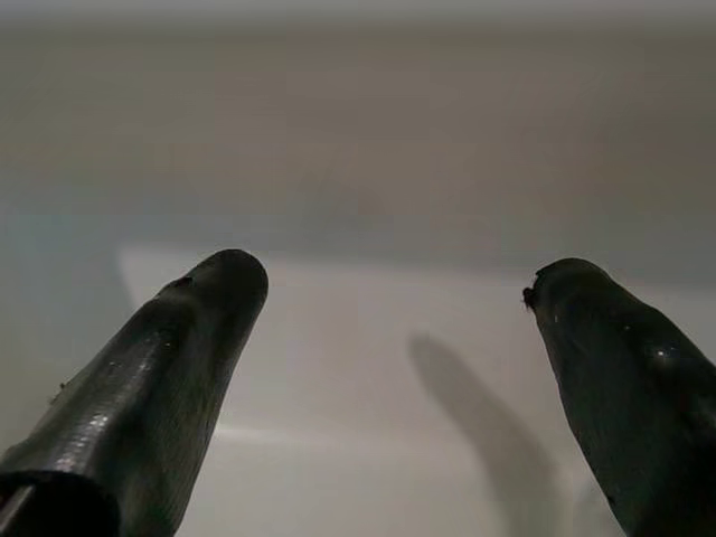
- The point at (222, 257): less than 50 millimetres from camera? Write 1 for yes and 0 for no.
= 0
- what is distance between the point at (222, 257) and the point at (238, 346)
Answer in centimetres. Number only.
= 4
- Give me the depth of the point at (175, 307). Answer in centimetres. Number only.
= 7
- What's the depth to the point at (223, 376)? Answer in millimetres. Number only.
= 78
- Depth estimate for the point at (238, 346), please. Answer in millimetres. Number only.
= 86
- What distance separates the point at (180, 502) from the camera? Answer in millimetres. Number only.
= 67
